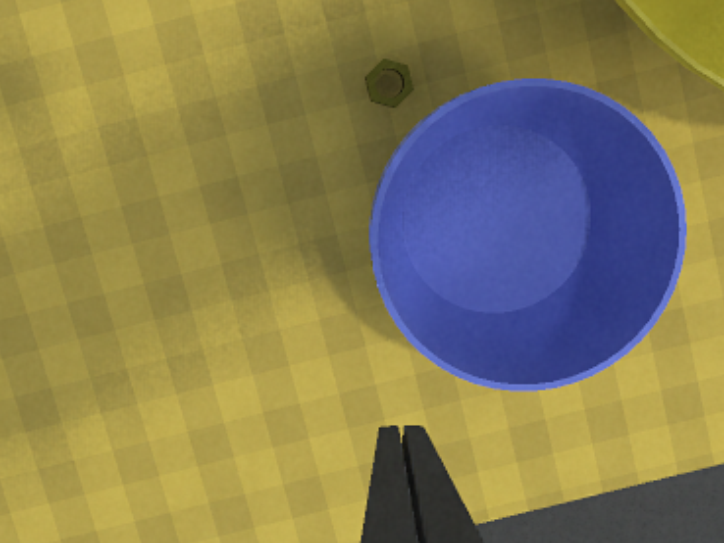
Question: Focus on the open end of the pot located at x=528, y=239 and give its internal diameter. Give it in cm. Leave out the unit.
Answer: 10

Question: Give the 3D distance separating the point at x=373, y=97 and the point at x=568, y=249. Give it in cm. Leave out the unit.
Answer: 10

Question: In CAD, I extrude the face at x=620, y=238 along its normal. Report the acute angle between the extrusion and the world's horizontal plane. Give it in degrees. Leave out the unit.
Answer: 23

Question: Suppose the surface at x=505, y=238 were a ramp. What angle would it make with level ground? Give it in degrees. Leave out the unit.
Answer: 0

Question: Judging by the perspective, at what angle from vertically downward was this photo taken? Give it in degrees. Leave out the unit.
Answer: 11

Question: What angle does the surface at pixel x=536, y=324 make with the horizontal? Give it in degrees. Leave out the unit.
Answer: 62

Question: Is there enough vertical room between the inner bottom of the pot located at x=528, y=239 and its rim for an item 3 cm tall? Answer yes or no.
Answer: Yes

